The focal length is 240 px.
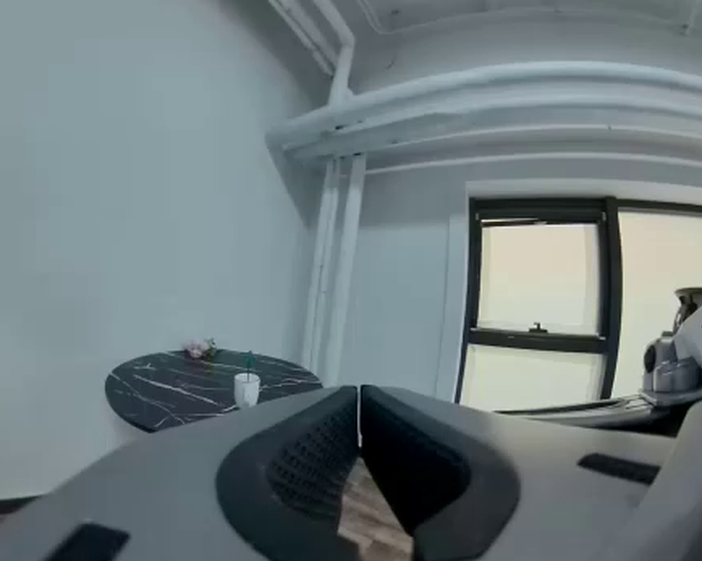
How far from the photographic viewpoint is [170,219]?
1036mm

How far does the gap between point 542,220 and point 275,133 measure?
1921 millimetres

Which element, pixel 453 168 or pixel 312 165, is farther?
pixel 312 165

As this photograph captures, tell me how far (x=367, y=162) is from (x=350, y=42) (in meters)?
0.906

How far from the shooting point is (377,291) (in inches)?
63.24

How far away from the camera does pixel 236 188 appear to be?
135.1 centimetres

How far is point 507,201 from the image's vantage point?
4.914ft

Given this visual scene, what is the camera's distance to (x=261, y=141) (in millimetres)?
1449

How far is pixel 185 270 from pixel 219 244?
247mm

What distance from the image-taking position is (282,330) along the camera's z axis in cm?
178.5

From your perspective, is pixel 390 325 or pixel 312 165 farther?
pixel 312 165

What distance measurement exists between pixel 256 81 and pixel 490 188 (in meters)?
1.734

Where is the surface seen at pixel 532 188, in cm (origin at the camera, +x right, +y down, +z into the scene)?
(115.8, -58.2, 127.1)

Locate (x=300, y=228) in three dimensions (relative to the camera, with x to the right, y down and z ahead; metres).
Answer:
(-0.404, -0.407, 1.882)

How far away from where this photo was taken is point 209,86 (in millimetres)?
1056

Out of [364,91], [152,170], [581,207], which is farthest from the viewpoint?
[364,91]

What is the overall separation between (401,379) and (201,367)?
112.5 cm

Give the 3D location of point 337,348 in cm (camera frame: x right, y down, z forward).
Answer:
(-8.4, 41.2, 145.4)

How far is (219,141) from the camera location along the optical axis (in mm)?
1195

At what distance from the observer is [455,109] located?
3.541 feet

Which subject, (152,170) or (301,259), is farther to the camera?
(301,259)

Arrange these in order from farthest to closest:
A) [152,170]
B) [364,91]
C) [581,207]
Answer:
[364,91] > [581,207] > [152,170]

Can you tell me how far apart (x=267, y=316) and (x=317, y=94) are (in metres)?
1.963
